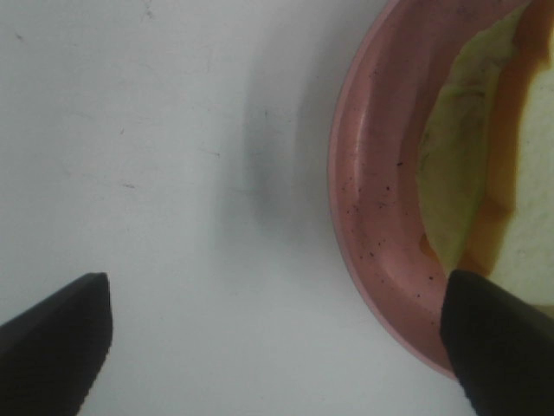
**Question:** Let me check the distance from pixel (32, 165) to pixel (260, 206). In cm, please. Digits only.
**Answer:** 11.1

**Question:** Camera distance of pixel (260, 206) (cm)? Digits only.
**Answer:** 21.6

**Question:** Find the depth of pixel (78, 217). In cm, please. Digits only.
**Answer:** 21.3

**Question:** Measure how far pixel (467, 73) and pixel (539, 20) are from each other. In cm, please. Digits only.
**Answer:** 3.2

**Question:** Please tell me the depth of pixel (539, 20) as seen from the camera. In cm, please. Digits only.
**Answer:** 16.1

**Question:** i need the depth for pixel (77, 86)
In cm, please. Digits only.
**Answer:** 20.5

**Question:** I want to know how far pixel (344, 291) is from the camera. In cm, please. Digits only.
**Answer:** 22.4

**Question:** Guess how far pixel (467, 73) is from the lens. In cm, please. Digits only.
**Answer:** 18.6

